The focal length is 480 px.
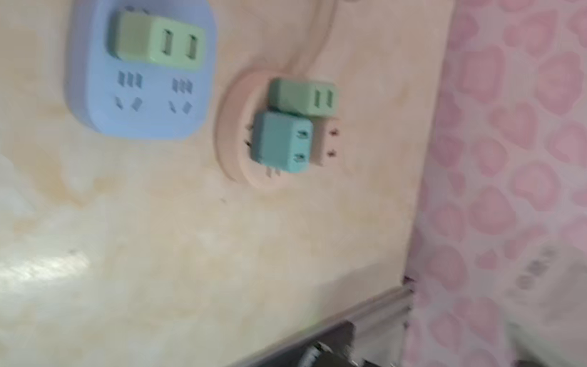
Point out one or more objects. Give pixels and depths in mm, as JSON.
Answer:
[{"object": "blue square power strip", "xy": [136, 113], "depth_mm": 312}]

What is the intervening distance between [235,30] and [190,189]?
5.22 inches

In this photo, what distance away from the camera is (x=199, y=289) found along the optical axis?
1.455 ft

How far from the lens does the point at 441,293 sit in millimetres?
847

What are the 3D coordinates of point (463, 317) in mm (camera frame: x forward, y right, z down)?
(826, 285, 205)

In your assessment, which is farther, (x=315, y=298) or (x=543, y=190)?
(x=543, y=190)

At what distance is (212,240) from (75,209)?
137 millimetres

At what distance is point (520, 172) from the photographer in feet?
2.487

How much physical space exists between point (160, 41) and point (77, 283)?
0.181 metres

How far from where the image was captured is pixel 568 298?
152 millimetres

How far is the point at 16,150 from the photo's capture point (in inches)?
11.42

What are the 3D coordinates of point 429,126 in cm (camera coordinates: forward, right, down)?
(76.7, 21.8, -8.8)

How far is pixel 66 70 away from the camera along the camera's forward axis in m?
0.299

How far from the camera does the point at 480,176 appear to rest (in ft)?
2.611

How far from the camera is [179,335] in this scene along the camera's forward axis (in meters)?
0.437

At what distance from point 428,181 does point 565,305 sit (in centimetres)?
71.7

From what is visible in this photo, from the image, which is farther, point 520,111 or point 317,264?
point 520,111

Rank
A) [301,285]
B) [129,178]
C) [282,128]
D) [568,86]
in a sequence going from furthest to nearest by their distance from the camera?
[568,86]
[301,285]
[282,128]
[129,178]
